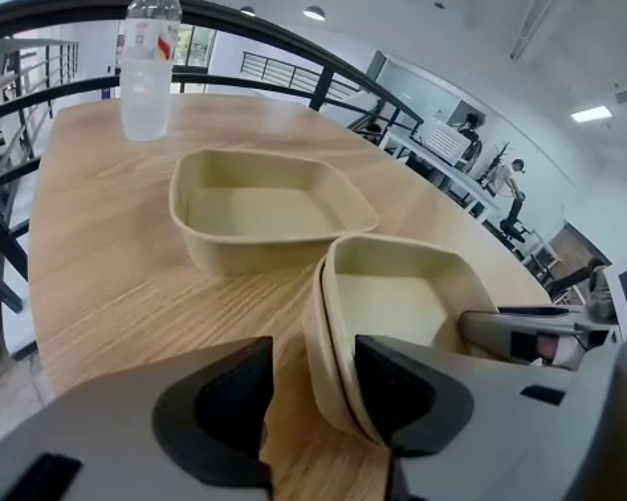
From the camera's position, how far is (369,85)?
1060 mm

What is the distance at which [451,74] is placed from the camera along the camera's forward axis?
9.141ft

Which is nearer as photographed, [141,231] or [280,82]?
[141,231]

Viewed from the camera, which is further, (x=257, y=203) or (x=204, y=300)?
(x=257, y=203)

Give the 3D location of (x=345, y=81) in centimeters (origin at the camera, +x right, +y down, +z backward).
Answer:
(80.5, -436.5, -411.4)

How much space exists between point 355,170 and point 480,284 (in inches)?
11.86

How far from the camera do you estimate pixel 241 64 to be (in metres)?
4.960

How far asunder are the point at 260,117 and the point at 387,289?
18.32 inches

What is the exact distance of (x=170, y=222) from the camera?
5.79 inches

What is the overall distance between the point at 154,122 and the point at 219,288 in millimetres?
250

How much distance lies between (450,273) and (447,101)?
20.363 feet

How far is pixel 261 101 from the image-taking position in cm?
52.3

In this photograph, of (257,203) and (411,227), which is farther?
(411,227)

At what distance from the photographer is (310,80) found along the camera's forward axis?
174.51 inches

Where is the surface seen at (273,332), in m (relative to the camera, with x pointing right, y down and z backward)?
(-0.026, 0.054, -0.126)

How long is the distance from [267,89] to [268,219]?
80.4 centimetres

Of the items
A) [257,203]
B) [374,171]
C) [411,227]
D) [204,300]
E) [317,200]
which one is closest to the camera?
[204,300]

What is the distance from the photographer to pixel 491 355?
0.118 m

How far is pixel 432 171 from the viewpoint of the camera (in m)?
2.465

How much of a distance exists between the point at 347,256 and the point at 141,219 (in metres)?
0.171

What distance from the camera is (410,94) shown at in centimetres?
420.3

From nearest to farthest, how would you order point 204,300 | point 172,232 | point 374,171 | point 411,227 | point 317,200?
1. point 204,300
2. point 172,232
3. point 317,200
4. point 411,227
5. point 374,171

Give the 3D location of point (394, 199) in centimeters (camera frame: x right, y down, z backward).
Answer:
(15.0, -9.4, -34.6)
